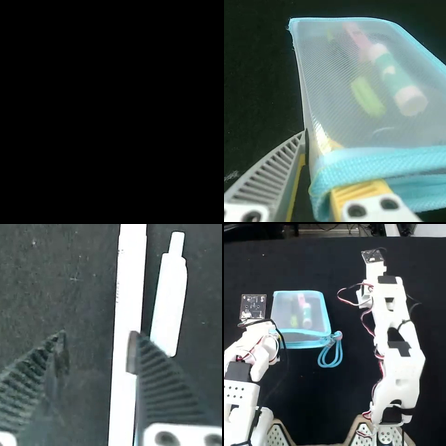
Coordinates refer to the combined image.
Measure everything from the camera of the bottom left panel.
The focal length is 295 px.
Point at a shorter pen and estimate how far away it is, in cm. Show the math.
Pixel: (170, 296)
Endpoints: (156, 291), (184, 295)
Span in pixels = √((184 - 156)² + (295 - 291)²) = 28 px
Physical span ≈ 1.4 cm
Depth = focal length · physical span / span in pixels = 295 · 1.4 / 28 = 14.8 cm
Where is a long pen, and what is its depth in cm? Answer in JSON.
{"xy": [126, 306], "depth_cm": 14.0}
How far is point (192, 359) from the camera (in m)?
0.15
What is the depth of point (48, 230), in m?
0.14
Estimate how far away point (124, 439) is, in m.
0.15
